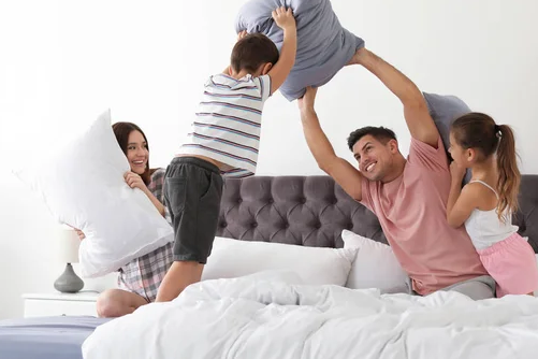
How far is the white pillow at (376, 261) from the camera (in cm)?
330.7
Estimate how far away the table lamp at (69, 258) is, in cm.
413.7
